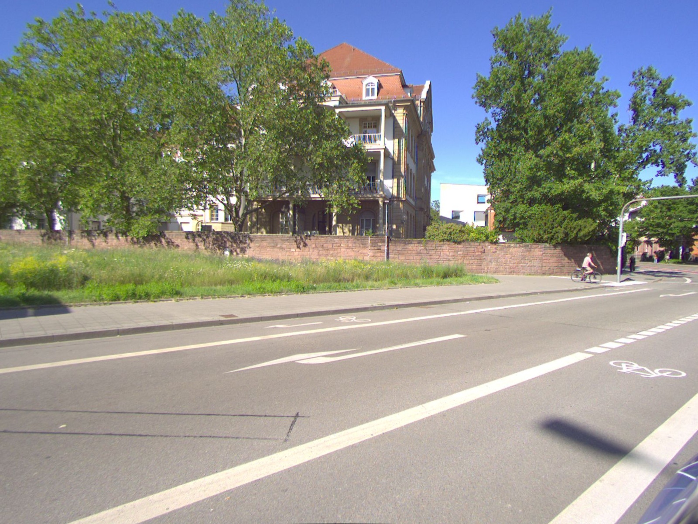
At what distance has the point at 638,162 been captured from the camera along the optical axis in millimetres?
32490

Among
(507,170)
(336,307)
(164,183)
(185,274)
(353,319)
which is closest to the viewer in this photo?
(353,319)

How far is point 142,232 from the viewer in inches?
1269

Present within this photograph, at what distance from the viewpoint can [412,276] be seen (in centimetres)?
2025

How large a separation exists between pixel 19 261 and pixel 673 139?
37.2m

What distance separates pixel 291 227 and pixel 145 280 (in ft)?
97.0

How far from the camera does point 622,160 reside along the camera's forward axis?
33.9 m

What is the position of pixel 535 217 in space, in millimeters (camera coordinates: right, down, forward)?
(14088, -3261, 32943)

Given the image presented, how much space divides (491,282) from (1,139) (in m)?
34.2

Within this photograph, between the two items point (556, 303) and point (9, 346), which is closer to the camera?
point (9, 346)

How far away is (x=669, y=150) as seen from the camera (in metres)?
30.4

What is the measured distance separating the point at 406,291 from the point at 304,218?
2962cm

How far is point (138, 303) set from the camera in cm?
1060

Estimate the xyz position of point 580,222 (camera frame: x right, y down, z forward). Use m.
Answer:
(16.58, -2.73, 31.22)

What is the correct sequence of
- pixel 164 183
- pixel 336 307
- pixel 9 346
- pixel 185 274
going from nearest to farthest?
pixel 9 346 < pixel 336 307 < pixel 185 274 < pixel 164 183

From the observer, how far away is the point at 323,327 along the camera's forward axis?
900cm

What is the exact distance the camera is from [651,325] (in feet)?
32.4

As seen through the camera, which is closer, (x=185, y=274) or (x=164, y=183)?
(x=185, y=274)

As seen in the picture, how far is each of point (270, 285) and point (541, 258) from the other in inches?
965

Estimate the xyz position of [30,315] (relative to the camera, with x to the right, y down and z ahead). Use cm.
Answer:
(-641, 104, 864)

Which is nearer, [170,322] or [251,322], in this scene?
[170,322]

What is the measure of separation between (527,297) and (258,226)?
34131 millimetres

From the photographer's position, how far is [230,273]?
48.3 ft
